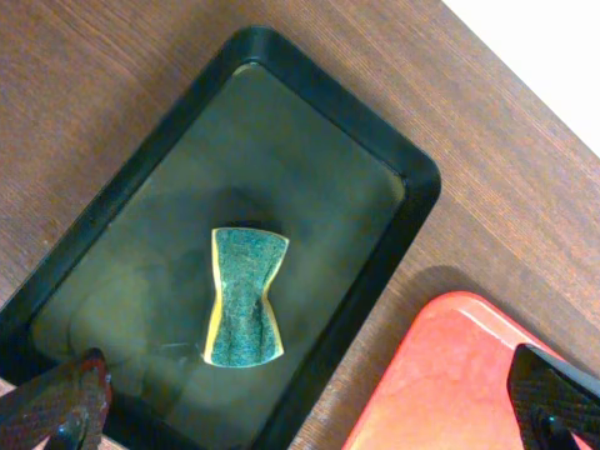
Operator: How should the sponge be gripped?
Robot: Gently, across its narrow middle.
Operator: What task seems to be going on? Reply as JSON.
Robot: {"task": "picking up or placing a sponge in a tray"}
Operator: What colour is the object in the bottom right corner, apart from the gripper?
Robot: It is a light red or coral colour.
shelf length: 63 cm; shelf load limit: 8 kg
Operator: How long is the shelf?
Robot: The shelf is 63 cm long.
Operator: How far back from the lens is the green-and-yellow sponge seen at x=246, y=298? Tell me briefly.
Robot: Somewhere near 275 millimetres.
